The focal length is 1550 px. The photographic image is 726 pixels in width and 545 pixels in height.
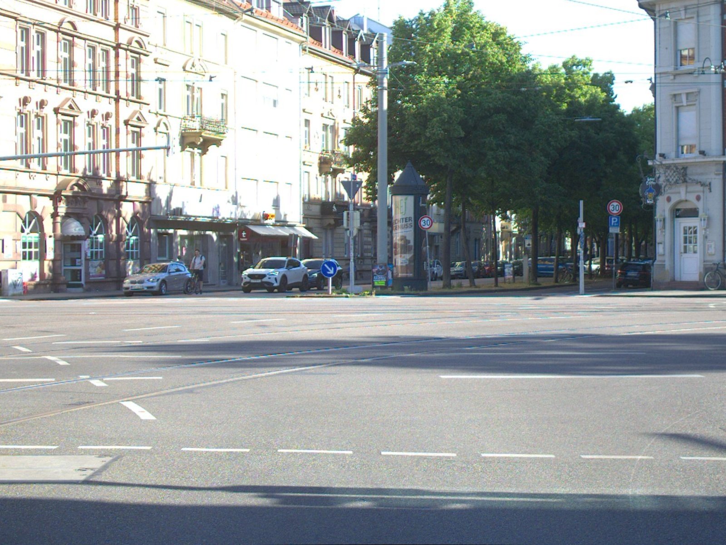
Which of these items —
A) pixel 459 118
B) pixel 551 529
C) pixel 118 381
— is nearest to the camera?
pixel 551 529

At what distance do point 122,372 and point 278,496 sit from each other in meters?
8.50

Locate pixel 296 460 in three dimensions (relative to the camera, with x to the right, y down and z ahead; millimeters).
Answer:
(-452, 1268, 10601)

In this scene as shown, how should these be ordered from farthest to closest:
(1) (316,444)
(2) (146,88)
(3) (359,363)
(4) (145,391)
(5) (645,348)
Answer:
(2) (146,88) > (5) (645,348) > (3) (359,363) > (4) (145,391) > (1) (316,444)

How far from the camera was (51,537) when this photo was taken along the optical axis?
7.76 m

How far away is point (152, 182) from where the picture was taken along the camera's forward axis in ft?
247

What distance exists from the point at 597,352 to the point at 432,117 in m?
47.8

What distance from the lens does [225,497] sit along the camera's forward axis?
9048 millimetres

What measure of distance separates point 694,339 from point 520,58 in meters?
47.3

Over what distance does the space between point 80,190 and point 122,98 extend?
22.6 ft

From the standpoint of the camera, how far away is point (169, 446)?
11.0 metres

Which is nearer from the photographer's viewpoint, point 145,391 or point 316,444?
point 316,444

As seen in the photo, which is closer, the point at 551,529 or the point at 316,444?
the point at 551,529

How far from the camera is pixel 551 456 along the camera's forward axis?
436 inches

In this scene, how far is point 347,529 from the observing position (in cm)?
820

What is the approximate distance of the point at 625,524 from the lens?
27.8ft

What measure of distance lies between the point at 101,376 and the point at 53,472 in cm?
717

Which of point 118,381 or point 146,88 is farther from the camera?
point 146,88

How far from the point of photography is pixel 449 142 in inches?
2657

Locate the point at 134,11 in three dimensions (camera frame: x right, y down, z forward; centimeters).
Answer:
(-1083, -1229, 7373)

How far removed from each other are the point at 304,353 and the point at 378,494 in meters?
11.2

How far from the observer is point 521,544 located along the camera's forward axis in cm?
786

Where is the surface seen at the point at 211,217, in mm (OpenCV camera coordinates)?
(-7772, -2805, 79761)
